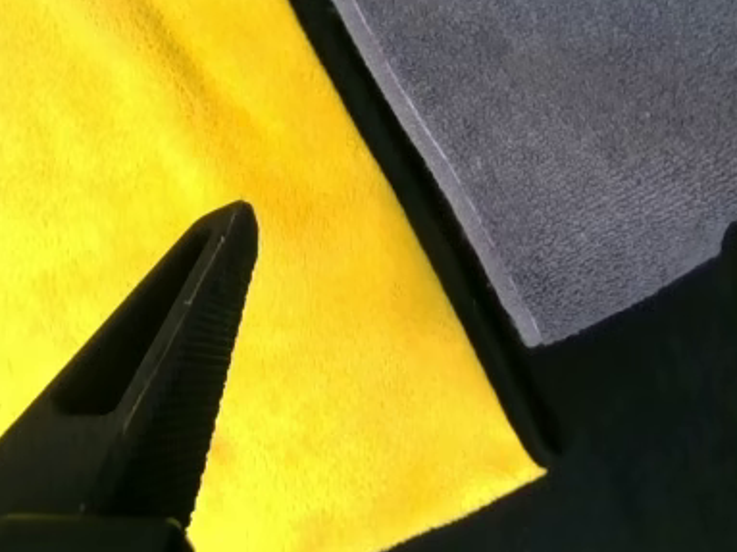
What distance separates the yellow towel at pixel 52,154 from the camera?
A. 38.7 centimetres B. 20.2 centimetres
B
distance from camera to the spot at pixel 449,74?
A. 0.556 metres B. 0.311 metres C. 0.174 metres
C
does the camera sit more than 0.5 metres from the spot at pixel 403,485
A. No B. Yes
A
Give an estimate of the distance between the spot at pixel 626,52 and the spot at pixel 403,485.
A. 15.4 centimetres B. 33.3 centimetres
A
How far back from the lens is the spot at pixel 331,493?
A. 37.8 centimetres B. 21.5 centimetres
B
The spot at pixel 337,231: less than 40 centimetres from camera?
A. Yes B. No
A
